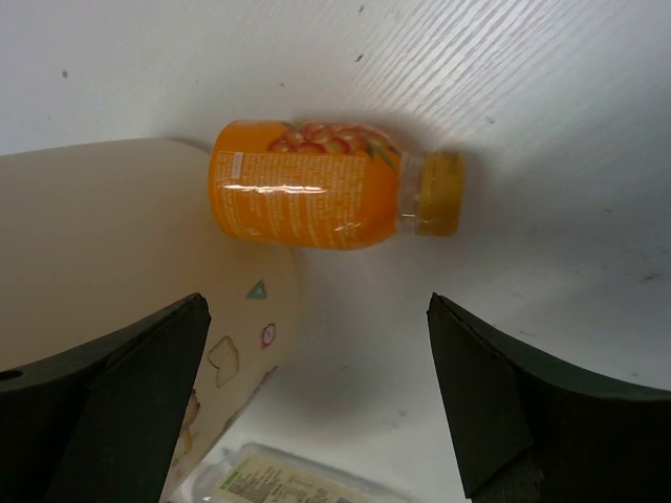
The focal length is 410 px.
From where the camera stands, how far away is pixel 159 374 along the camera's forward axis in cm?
10.7

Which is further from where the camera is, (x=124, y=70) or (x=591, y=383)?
(x=124, y=70)

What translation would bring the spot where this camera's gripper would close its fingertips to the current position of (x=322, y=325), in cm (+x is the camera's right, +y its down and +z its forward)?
(-0.3, 3.2, 14.7)

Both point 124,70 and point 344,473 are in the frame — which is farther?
point 344,473

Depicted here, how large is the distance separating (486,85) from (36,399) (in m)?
0.193

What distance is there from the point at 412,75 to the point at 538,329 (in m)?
0.146

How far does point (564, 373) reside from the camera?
7.8cm

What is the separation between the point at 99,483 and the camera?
81mm

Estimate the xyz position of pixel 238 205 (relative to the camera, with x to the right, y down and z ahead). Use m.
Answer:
(-0.045, -0.024, 0.191)

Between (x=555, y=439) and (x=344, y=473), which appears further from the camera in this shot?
(x=344, y=473)

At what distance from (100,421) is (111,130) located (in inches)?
12.19

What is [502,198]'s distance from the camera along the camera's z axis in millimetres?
199

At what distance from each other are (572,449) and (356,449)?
0.304m

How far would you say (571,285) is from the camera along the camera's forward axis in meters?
0.200

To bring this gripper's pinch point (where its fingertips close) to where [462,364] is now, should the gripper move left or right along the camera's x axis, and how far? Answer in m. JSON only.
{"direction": "right", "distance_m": 0.040}

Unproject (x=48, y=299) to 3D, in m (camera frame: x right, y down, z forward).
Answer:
(-0.106, 0.015, 0.149)

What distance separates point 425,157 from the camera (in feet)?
0.604

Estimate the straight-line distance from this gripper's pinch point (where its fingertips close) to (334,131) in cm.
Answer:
8.1

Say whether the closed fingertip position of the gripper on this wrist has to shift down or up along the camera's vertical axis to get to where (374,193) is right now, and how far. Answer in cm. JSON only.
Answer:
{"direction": "up", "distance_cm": 4.4}

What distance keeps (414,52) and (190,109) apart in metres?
0.159

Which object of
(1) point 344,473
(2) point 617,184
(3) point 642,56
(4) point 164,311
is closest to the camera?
(4) point 164,311

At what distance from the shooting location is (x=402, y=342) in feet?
0.874

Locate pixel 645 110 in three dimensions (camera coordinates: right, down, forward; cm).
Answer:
(12.2, -5.8, 15.9)

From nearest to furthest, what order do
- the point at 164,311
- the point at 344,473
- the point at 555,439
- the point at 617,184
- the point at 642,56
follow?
the point at 555,439 → the point at 164,311 → the point at 642,56 → the point at 617,184 → the point at 344,473

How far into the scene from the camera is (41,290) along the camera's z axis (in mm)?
149

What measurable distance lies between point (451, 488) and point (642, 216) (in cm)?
23.1

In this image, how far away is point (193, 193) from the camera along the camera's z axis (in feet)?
0.740
